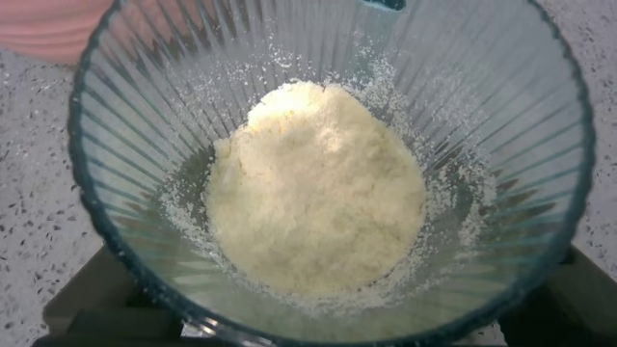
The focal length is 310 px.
Find the distance between the spot at (x=595, y=81) and the camera. Round it.
The spot at (x=595, y=81) sits about 19 centimeters away.

What's farther from the viewpoint: the spot at (x=30, y=282) or the spot at (x=611, y=100)?
It's the spot at (x=611, y=100).

Distance between the spot at (x=40, y=47) and the spot at (x=48, y=146) please
Round it.
They're about 5 centimeters apart.

Tell me the distance from the camera to the spot at (x=48, y=146). Round it.
Close to 16 centimeters.

Depth ordering question: the spot at (x=35, y=36) in front of the spot at (x=58, y=143) relative to the camera? (Y/N)
Y

